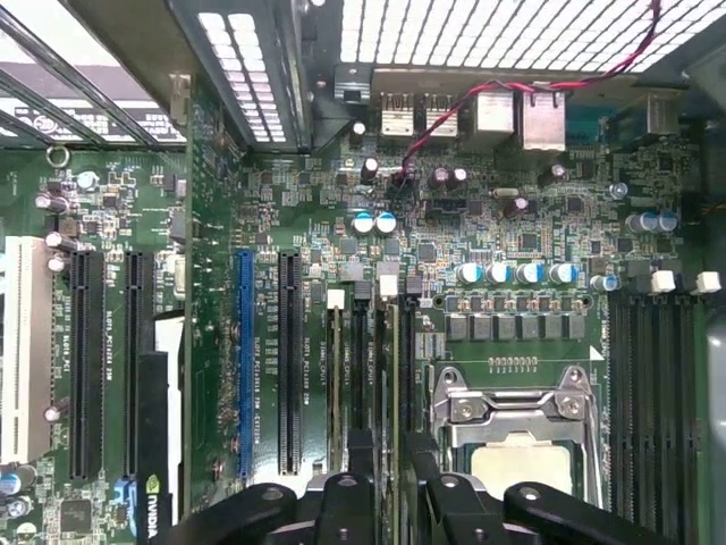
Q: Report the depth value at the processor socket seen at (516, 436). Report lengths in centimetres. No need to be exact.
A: 19
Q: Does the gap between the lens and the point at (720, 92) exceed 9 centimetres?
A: Yes
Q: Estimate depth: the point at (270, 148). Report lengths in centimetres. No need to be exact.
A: 18
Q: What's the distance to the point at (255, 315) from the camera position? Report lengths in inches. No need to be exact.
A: 7
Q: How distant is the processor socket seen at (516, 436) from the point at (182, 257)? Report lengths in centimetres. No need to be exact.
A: 15
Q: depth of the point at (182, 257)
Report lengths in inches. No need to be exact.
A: 5
